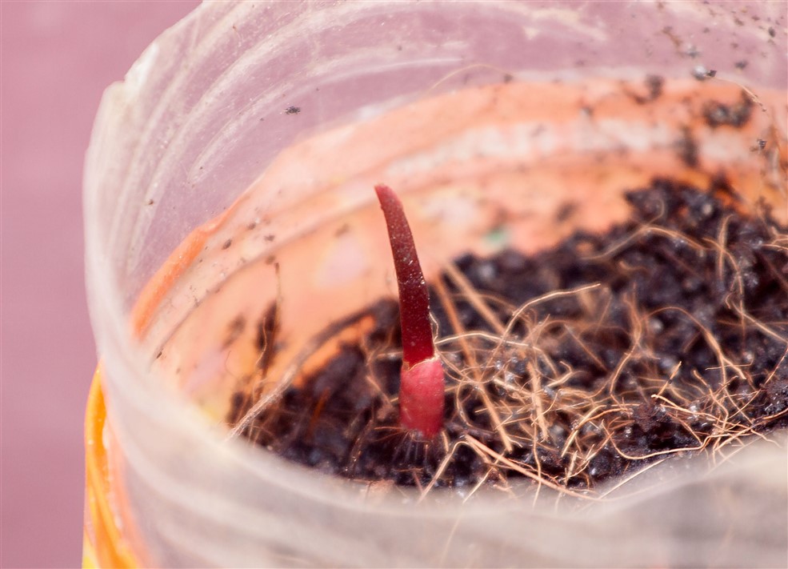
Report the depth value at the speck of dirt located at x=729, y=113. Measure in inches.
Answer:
6.5 in
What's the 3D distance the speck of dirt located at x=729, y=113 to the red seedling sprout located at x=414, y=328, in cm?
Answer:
6.2 cm
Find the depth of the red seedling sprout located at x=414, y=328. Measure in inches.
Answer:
5.1 in
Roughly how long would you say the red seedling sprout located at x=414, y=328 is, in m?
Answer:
0.027 m
